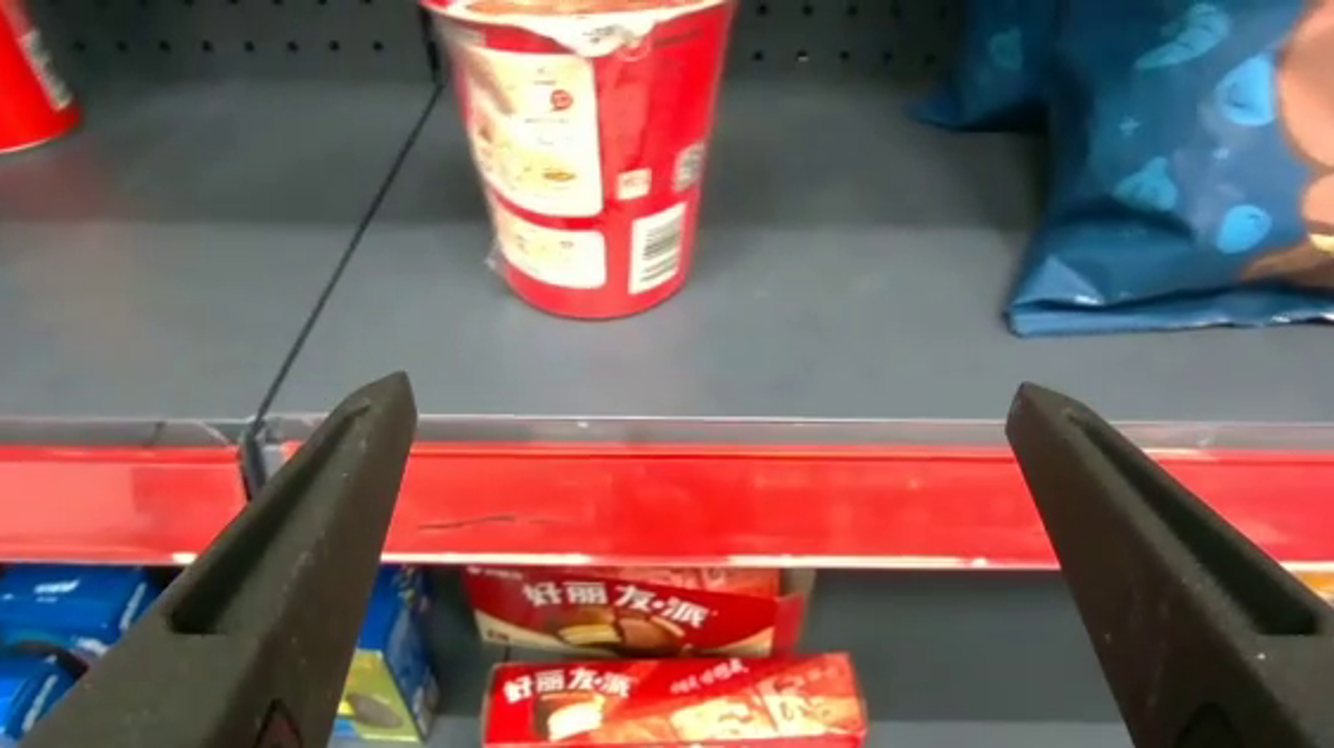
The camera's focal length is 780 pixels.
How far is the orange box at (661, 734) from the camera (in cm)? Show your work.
Real size ~ 25.1 cm
Edges: (484, 741), (865, 727)
Size in the image = sqrt((865 - 484)**2 + (741 - 727)**2) = 381 px
Depth = focal length * real size / size in the image = 780 * 25.1 / 381 = 51.4 cm
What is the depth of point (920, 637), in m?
0.660
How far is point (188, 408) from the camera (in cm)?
25.5
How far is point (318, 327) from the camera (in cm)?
28.5
